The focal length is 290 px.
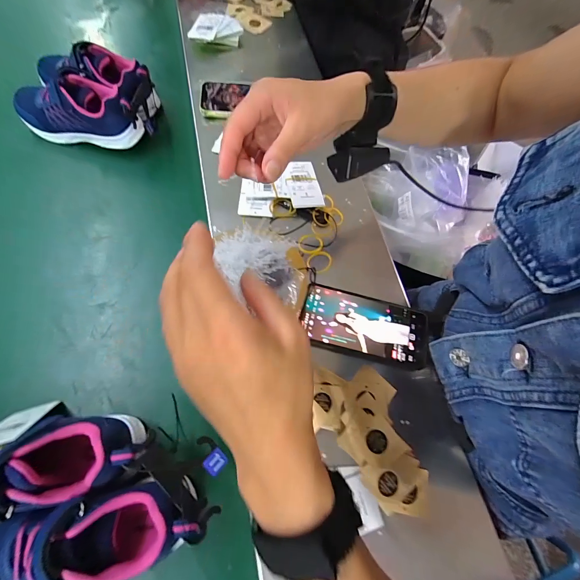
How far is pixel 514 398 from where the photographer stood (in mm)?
198

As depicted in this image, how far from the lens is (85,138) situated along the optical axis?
0.458 meters

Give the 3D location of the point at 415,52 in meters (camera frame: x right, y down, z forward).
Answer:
(0.493, -0.927, 1.144)

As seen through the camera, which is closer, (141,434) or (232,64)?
(141,434)

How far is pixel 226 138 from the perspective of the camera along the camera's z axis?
0.222 meters

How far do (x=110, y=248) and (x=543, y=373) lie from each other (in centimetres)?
47.9

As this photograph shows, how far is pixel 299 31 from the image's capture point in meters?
0.613

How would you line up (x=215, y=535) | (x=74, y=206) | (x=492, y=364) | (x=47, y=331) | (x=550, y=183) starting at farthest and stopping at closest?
(x=74, y=206) > (x=47, y=331) > (x=215, y=535) > (x=492, y=364) > (x=550, y=183)

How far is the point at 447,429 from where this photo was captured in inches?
14.10

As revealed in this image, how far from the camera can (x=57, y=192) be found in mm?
438

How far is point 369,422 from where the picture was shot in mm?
322

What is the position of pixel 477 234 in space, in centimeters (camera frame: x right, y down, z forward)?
(35.5, -10.4, 55.2)

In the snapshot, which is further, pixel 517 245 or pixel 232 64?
pixel 232 64

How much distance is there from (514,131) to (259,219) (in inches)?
12.03

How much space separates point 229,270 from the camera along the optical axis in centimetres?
24.9

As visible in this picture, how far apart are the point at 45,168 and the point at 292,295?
0.474m

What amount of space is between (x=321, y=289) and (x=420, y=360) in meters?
0.146

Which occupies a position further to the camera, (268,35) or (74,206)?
(268,35)

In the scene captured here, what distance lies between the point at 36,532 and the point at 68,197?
40.8 cm

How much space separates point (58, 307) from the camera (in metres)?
0.372

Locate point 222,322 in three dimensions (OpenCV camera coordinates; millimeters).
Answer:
(-33, 16, 141)

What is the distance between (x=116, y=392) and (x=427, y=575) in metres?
0.748

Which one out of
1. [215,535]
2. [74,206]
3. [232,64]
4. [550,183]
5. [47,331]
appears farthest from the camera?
[232,64]
